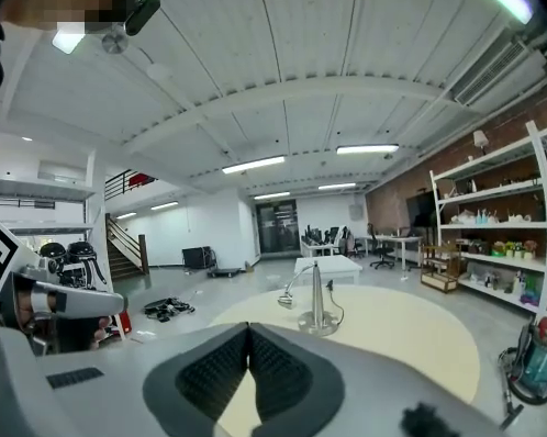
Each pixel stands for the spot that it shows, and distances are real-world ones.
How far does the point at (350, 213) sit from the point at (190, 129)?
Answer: 5.4 m
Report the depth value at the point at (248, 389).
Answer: 0.3 m
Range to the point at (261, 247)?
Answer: 5.8 m
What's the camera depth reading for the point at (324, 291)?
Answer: 0.9 m
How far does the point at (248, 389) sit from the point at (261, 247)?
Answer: 5.6 m
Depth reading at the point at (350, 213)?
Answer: 5.7 m
